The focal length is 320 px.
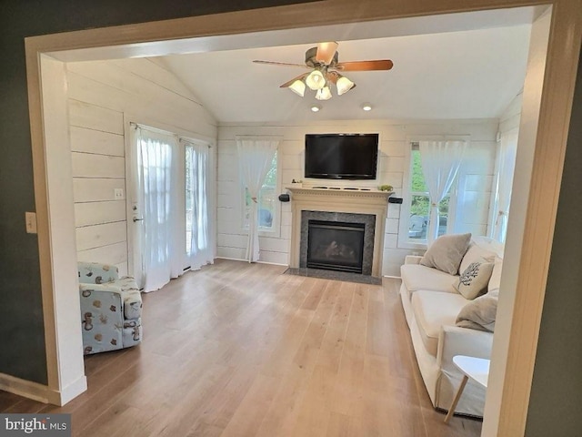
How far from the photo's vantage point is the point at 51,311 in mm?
1858

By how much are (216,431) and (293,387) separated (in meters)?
0.60

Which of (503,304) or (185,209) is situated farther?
(185,209)

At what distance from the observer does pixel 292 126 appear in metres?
5.03

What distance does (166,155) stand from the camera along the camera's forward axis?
4098mm

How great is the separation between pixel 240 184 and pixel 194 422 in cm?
396

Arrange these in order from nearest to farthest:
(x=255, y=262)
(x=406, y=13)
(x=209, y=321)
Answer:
(x=406, y=13), (x=209, y=321), (x=255, y=262)

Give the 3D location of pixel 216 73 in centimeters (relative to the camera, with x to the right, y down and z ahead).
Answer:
(-94, -183, 402)

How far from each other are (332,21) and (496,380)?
1.51 meters

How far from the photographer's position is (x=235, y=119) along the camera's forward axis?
17.1 feet

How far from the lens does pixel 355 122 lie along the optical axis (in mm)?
4750

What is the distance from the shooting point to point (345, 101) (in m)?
4.39

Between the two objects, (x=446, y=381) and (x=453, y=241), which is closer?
(x=446, y=381)

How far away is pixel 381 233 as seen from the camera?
477 cm

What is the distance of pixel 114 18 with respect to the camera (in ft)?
4.95

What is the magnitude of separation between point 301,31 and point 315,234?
13.2ft

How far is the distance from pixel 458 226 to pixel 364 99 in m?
2.25

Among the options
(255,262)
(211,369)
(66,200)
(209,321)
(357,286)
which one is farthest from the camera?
(255,262)

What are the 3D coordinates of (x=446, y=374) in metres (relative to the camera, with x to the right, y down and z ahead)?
(0.97, 0.98, 2.00)

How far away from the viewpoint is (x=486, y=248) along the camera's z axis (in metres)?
3.21

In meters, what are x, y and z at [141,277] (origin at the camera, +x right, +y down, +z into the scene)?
(-1.82, 0.71, 3.85)

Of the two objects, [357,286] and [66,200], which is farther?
[357,286]

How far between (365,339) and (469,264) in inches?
52.2
